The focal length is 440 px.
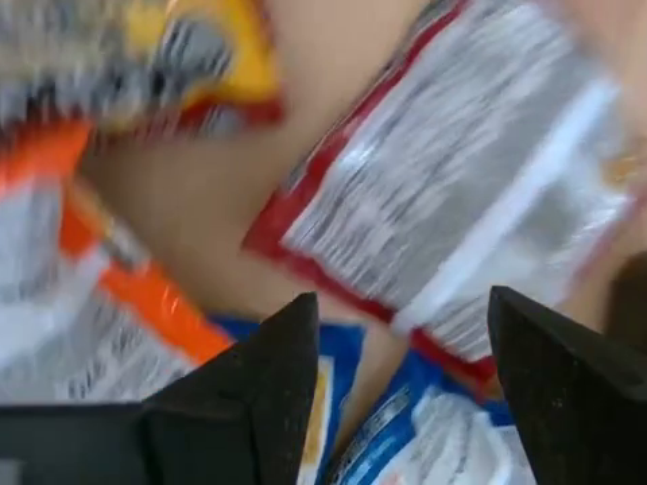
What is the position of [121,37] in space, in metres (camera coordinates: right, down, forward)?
(-0.055, -0.057, 0.124)

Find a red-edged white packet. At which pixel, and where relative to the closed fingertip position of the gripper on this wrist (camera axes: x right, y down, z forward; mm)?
(467, 189), offset (43, -41, 77)

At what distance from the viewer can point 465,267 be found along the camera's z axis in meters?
0.193

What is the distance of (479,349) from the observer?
195 mm

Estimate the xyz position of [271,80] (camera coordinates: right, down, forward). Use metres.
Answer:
(-0.018, -0.057, 0.155)

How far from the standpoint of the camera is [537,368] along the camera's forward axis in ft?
0.251

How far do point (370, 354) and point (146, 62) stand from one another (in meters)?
0.145

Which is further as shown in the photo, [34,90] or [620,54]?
[620,54]

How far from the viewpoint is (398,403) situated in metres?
0.193

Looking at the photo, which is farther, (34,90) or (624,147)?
(624,147)

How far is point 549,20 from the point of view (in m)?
0.170

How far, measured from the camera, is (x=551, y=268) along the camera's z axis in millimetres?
197

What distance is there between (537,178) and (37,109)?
0.181 meters

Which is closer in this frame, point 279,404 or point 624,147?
point 279,404

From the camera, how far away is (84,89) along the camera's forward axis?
123mm

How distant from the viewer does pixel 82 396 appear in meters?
0.139

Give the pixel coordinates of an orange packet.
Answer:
(47,282)

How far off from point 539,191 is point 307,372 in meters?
0.145

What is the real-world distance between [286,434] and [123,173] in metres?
0.132
